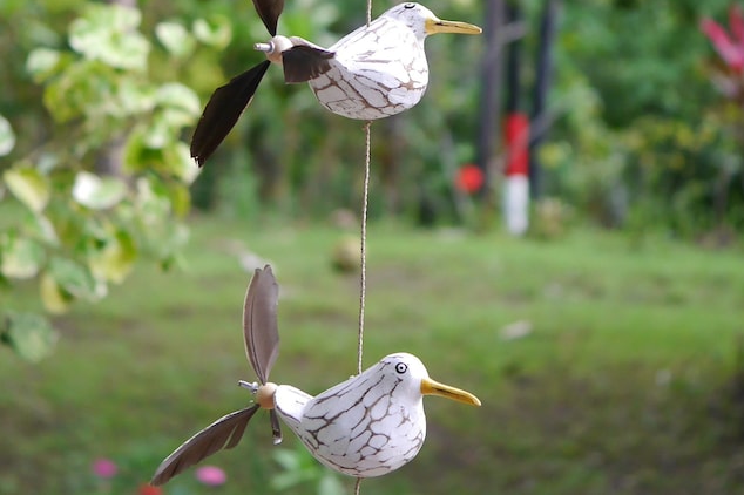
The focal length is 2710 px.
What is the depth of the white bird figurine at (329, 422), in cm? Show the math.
Edge pixels: (247, 292), (480, 406)
Real size ≈ 18.3 cm
Size in pixels = √((480 - 247)² + (406 - 292)²) = 259 px
Depth = focal length × real size / size in pixels = 2710 × 18.3 / 259 = 191.5 cm
